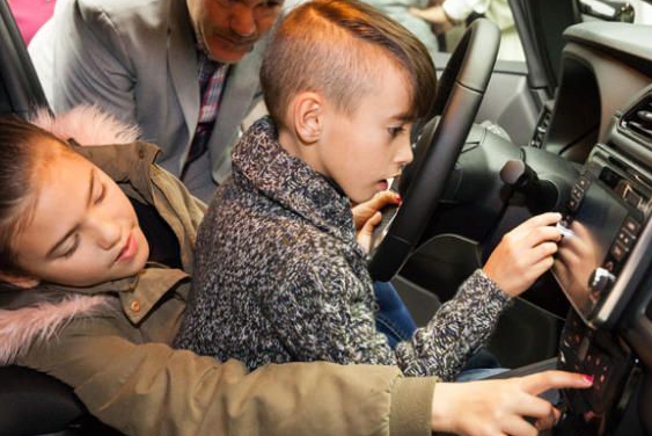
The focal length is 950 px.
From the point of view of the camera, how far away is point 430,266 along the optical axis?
203 centimetres

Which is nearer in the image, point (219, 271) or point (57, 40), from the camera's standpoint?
point (219, 271)

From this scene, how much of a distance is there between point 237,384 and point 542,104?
1480mm

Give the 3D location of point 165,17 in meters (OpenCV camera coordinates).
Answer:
(-0.40, -0.50, 2.40)

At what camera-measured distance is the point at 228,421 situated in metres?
1.21

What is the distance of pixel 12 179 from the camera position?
1.29 meters

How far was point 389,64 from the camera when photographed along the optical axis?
50.2 inches

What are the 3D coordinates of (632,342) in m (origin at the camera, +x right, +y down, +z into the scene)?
(0.35, 0.14, 1.07)

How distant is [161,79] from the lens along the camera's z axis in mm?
2410

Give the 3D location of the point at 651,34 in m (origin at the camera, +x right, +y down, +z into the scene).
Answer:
(0.52, -0.29, 1.47)

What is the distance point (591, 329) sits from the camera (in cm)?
120

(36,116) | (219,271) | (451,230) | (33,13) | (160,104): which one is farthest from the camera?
(33,13)

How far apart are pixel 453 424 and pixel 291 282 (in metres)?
0.26

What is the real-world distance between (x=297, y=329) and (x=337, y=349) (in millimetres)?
56

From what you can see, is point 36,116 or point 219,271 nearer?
point 219,271

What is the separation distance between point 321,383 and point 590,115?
893mm

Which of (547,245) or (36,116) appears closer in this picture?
(547,245)

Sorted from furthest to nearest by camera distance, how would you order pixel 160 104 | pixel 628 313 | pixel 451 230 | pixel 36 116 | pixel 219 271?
pixel 160 104 → pixel 36 116 → pixel 451 230 → pixel 219 271 → pixel 628 313

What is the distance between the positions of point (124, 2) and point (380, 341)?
1.47 m

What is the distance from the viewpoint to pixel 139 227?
1.54 metres

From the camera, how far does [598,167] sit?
127cm

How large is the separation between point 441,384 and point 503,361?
810 mm

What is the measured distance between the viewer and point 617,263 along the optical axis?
1070 mm
